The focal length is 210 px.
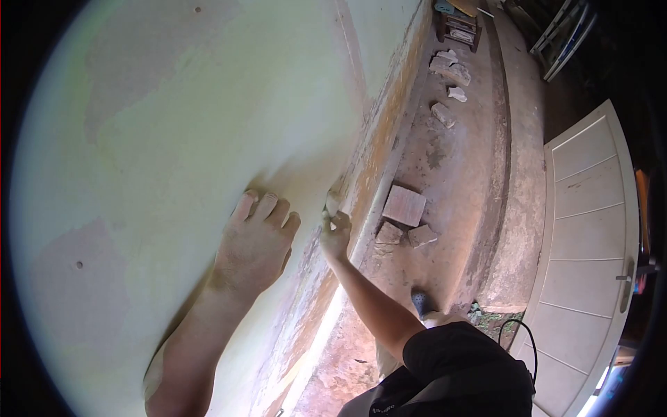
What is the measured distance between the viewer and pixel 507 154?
1.242 m

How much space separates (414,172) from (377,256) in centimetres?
60.6

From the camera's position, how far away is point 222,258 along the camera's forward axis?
0.214 meters

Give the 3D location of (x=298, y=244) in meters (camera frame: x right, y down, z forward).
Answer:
(-0.092, 0.069, 0.491)

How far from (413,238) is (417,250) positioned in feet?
0.368

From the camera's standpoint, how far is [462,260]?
1.180 metres

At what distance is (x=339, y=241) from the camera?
49.5cm

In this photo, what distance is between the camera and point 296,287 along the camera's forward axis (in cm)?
56.3

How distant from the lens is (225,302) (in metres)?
0.193

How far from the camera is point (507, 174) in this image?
3.942ft

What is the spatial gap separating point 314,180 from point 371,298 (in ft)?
0.902

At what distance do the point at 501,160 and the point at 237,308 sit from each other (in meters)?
1.860

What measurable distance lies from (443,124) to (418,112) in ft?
0.712

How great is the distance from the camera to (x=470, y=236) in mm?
1199

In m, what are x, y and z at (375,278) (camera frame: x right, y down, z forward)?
(0.227, 0.389, 1.252)

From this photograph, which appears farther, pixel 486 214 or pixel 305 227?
pixel 486 214

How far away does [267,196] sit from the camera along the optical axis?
257 millimetres

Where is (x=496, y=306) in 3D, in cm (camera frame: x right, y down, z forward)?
(107.9, 62.2, 105.6)

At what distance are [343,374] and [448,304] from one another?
0.849 m
